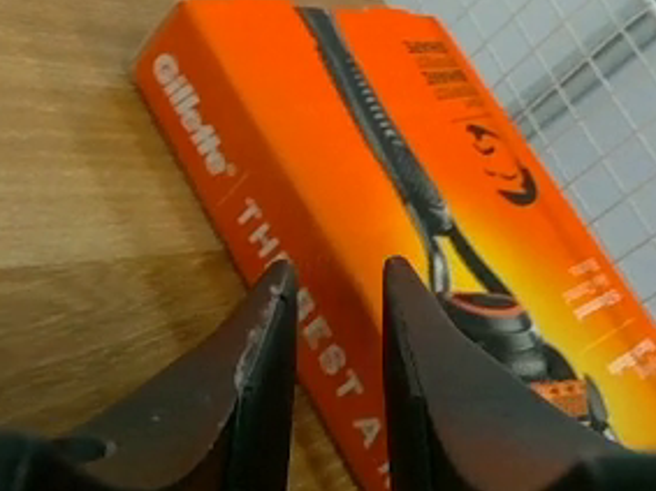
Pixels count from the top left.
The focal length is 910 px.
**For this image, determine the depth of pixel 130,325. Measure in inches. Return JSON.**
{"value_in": 6.3}

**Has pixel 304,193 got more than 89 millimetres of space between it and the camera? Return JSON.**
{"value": true}

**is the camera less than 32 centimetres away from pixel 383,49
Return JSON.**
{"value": true}

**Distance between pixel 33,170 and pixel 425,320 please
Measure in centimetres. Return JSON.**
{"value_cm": 8.6}

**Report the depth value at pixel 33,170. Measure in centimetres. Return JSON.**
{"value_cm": 16.4}

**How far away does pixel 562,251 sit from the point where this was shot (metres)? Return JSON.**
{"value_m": 0.228}

